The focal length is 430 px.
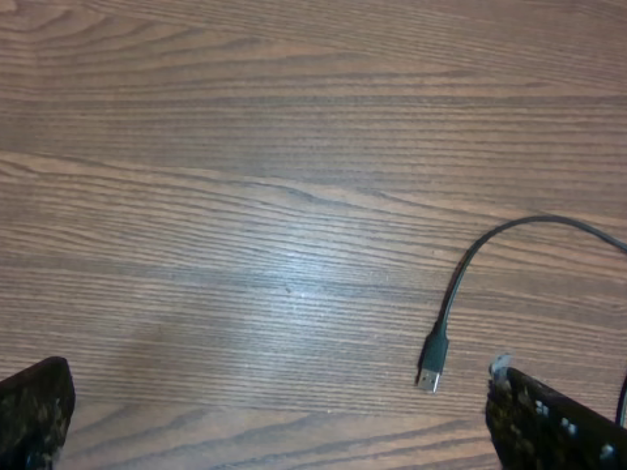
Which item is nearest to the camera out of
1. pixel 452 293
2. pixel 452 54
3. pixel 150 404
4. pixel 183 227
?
pixel 150 404

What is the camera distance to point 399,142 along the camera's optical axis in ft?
1.130

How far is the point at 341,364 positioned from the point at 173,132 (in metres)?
0.208

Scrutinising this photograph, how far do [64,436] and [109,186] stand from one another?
9.25 inches

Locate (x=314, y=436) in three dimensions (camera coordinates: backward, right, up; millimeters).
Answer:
(-281, 0, -134)

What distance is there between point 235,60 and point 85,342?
235mm

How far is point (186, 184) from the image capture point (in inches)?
11.91

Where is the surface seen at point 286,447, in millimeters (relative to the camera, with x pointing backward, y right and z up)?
(-276, -18, -139)

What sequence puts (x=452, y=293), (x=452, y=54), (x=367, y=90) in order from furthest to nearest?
(x=452, y=54) > (x=367, y=90) > (x=452, y=293)

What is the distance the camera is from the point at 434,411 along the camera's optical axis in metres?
0.302

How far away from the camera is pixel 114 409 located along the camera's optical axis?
0.261 meters

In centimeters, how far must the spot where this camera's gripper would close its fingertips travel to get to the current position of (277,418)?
20.5

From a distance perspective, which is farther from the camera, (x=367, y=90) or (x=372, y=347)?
(x=367, y=90)

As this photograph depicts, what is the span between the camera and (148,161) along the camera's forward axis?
0.301 meters

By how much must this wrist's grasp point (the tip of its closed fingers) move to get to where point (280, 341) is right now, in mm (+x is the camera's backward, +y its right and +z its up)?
(-196, -16, -39)

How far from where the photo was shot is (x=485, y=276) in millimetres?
333

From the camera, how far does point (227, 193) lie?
307 millimetres

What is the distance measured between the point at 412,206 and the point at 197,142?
0.558 ft

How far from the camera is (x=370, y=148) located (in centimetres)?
33.8

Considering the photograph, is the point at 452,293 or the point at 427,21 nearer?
the point at 452,293

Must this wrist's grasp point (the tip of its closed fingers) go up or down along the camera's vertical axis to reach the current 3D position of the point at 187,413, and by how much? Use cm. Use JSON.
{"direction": "down", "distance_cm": 8.1}

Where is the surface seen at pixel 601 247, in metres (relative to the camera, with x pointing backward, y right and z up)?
(-0.359, 0.235, -0.010)

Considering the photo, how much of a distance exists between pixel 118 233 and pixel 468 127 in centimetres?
28.8

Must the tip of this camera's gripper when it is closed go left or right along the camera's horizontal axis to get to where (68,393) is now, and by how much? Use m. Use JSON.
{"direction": "left", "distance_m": 0.047}

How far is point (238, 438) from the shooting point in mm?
272

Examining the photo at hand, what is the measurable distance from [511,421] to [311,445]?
22.1 cm

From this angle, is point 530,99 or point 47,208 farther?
point 530,99
